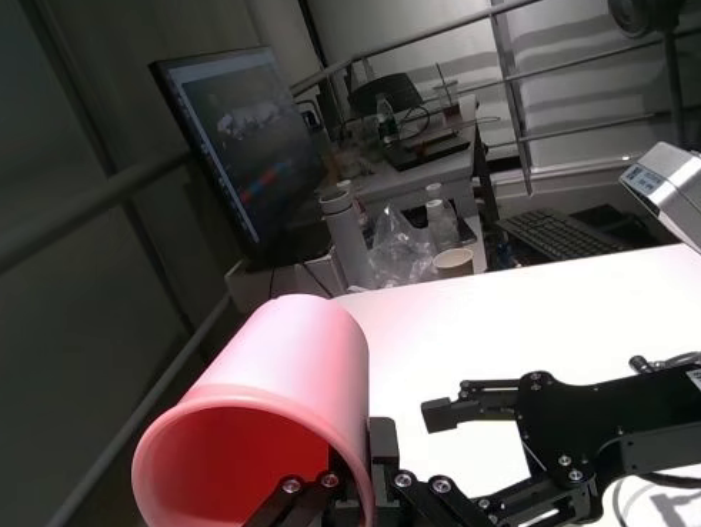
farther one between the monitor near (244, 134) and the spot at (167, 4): spot at (167, 4)
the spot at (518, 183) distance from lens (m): 3.3
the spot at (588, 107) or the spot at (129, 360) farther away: spot at (588, 107)
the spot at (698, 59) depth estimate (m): 2.8
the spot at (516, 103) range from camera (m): 3.1
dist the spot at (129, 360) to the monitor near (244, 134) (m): 0.6
